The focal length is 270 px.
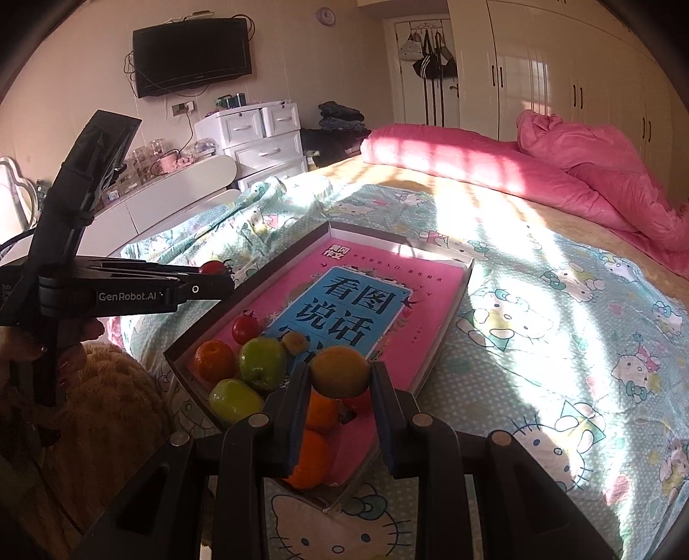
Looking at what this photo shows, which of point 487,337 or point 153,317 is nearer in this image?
point 487,337

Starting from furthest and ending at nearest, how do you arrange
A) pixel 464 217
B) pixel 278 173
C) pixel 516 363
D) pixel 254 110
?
pixel 278 173 → pixel 254 110 → pixel 464 217 → pixel 516 363

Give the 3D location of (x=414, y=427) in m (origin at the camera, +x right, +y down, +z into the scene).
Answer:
(0.022, 0.039, 0.073)

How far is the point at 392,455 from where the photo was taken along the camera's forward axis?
0.067 metres

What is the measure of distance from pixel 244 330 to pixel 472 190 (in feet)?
2.032

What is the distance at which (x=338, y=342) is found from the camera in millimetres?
251

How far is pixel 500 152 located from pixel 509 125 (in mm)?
1833

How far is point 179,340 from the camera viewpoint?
0.785 feet

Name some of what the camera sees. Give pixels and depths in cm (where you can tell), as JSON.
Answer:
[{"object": "green apple", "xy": [263, 363], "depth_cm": 20.3}, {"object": "rumpled pink duvet", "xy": [495, 168], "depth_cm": 56.9}, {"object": "yellow-brown round fruit", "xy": [340, 371], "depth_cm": 10.8}, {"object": "small red tomato", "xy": [246, 330], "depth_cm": 25.0}, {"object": "mint cartoon-cat bedsheet", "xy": [560, 345], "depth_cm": 21.3}, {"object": "fuzzy sleeve", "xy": [103, 422]}]

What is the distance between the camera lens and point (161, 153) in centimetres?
100.2

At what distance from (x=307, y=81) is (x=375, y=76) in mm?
1159

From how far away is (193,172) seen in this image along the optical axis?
96.7 cm

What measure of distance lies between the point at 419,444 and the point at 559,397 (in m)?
0.213

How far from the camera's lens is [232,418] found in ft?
0.571

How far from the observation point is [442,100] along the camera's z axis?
226.4 centimetres

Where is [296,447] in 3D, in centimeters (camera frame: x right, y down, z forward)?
(-1.4, 4.7, 7.5)

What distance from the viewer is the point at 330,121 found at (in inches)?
71.67

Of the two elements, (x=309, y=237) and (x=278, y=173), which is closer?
(x=309, y=237)
